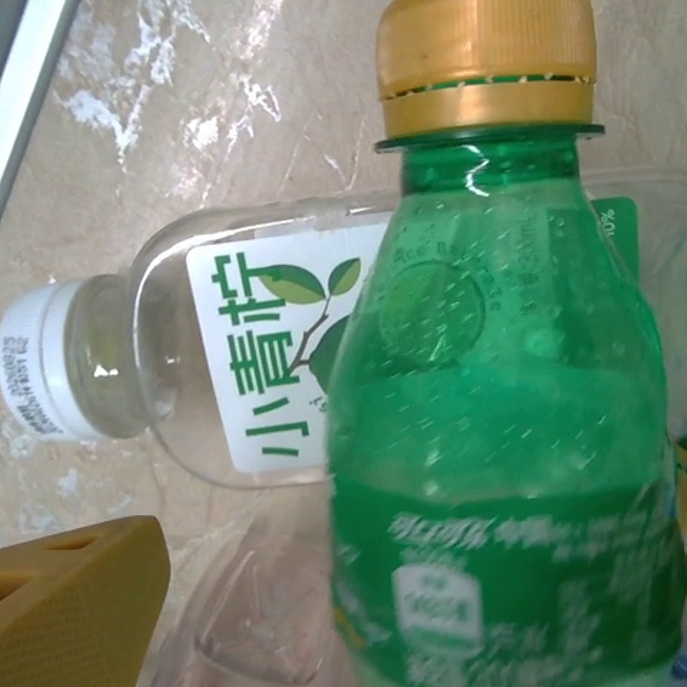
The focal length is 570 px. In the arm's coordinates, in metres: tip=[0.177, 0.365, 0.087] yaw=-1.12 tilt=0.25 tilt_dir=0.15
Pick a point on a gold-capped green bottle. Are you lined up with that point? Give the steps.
Gold-capped green bottle: pixel (497, 430)
Where the gripper would land: (425, 543)
Gap right in the image ≈ 0.008 m
Gap up in the image ≈ 0.027 m
Image right, in the arm's axes = (cos(yaw), sin(yaw)) = (cos(-1.12), sin(-1.12)) = (0.436, -0.900)
Image up, in the arm's axes = (-sin(yaw), cos(yaw)) = (0.900, 0.436)
Move = gap right × image right + gap up × image up = 0.008 × (0.436, -0.900) + 0.027 × (0.900, 0.436) = (0.028, 0.005) m
Goal = tip + move = (0.177, 0.365) + (0.028, 0.005) = (0.205, 0.370) m
Distance to move = √(0.028² + 0.005²) = 0.028 m
Lined up (within 0.02 m)? 0.028 ≥ 0.02, so no
